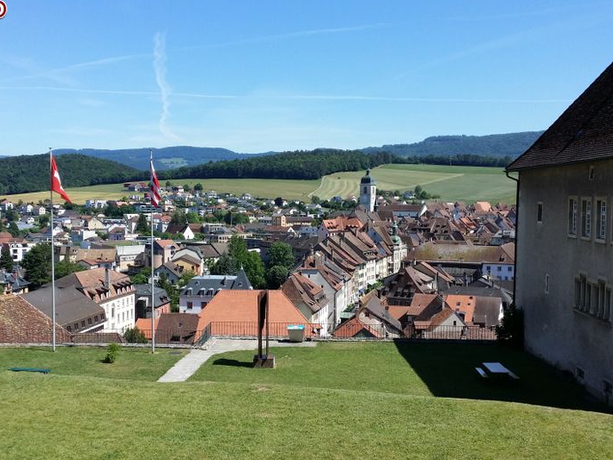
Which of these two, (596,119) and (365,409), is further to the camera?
(596,119)

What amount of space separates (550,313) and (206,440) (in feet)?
52.9

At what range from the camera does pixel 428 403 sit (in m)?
15.8

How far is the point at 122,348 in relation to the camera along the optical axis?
24.4 metres

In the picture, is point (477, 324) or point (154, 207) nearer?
point (154, 207)

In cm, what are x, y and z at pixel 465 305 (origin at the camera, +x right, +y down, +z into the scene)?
(1435, 688, 6107)

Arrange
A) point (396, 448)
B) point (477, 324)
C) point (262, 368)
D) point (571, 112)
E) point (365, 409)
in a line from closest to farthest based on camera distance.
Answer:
point (396, 448)
point (365, 409)
point (262, 368)
point (571, 112)
point (477, 324)

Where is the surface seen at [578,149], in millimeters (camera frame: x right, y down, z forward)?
(8847, -2616, 22124)

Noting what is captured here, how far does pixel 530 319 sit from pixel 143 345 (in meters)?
15.4

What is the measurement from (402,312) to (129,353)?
46472 millimetres

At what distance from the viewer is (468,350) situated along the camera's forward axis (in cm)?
2681

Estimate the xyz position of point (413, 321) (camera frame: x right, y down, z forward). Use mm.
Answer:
(9446, 8048, 59289)

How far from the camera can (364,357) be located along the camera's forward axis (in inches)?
971

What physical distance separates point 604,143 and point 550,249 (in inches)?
227

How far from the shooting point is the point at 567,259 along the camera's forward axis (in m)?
23.3

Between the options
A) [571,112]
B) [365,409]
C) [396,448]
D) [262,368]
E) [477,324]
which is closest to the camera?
[396,448]

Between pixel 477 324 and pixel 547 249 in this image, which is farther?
pixel 477 324

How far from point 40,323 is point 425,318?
37.4 metres

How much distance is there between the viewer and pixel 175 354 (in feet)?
78.5

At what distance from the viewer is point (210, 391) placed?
54.2 ft

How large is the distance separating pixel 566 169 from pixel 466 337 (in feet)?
42.8

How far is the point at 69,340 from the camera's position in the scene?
2837cm

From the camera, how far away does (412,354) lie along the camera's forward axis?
83.7 ft
